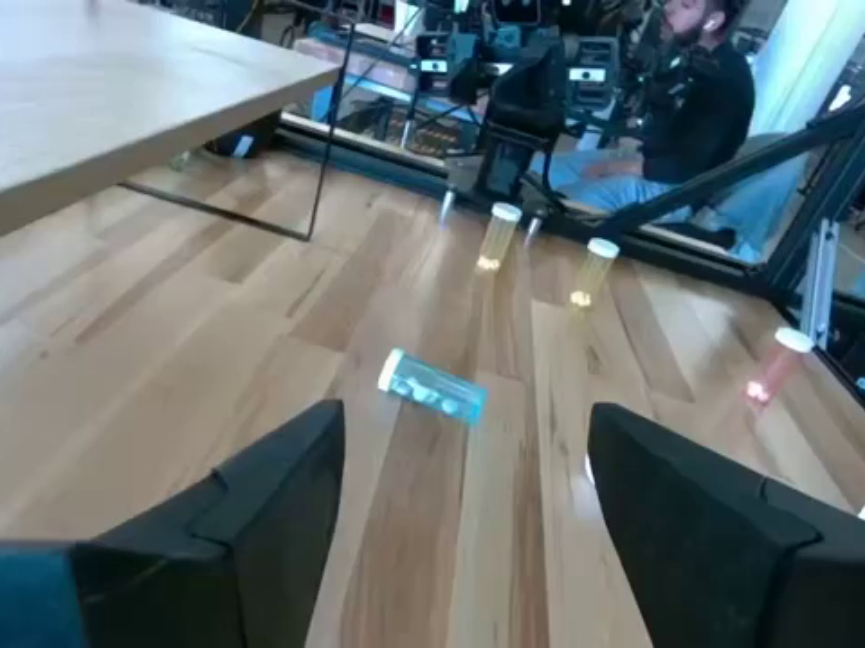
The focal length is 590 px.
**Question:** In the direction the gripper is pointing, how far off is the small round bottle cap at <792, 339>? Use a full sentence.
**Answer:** The forward offset of the small round bottle cap at <792, 339> from the gripper's fingertips along the gripper's pointing direction is 33.1 centimetres.

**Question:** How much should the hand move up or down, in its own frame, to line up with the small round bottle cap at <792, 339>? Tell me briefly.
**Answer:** The gripper should go 10.8 centimetres down.

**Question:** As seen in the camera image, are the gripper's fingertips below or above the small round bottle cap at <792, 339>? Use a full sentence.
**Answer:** In the camera image, the gripper's fingertips are below the small round bottle cap at <792, 339>.

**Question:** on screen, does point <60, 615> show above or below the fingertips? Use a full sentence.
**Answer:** In the camera image, point <60, 615> is below the fingertips.

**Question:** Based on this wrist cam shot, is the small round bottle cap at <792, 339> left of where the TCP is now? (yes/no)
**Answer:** No.

